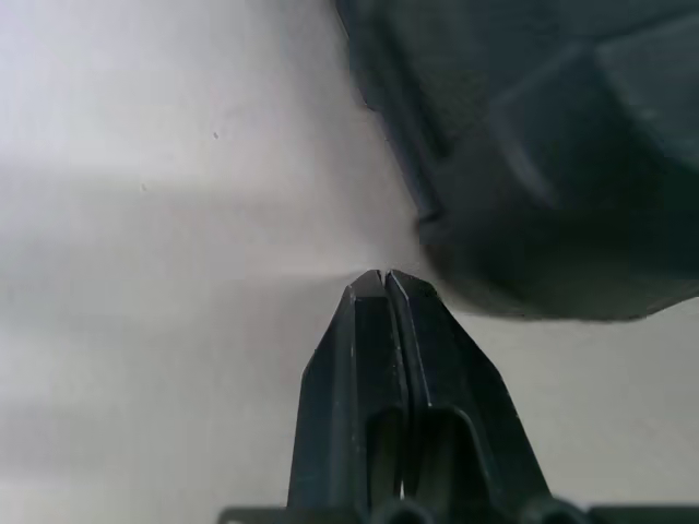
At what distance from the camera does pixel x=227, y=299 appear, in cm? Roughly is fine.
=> 10 cm
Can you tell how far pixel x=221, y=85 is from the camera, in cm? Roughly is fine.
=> 10 cm
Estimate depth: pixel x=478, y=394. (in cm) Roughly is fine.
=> 6 cm
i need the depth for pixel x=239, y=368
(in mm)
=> 96 mm
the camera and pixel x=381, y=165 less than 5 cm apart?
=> no
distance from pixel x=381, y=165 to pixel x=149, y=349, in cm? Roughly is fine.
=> 7 cm
